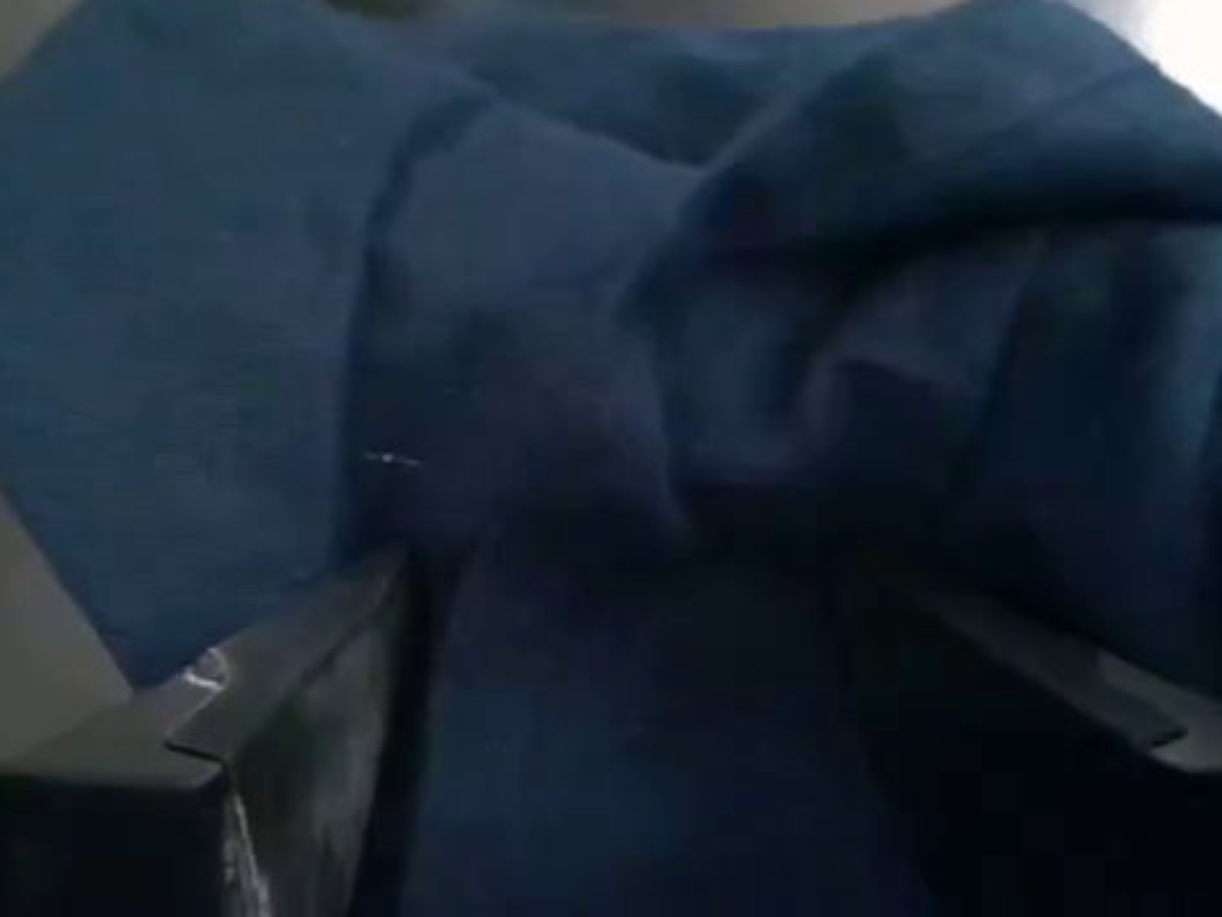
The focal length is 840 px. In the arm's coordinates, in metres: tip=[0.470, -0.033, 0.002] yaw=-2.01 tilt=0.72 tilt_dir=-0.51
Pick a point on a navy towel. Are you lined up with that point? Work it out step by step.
Navy towel: pixel (595, 375)
Going straight down, the gripper lands at: (642, 597)
Offset right in the picture ≈ -0.008 m
Offset up in the picture ≈ 0.024 m
Picture right, in the arm's axes = (cos(yaw), sin(yaw)) = (cos(-2.01), sin(-2.01)) = (-0.425, -0.905)
Picture up, in the arm's axes = (-sin(yaw), cos(yaw)) = (0.905, -0.425)
Move = offset right × picture right + offset up × picture up = -0.008 × (-0.425, -0.905) + 0.024 × (0.905, -0.425) = (0.025, -0.003) m
Target = tip + move = (0.470, -0.033) + (0.025, -0.003) = (0.495, -0.036) m
Distance to move = √(0.025² + (-0.003)²) = 0.025 m
Lined up (within 0.02 m)? 0.025 ≥ 0.02, so no
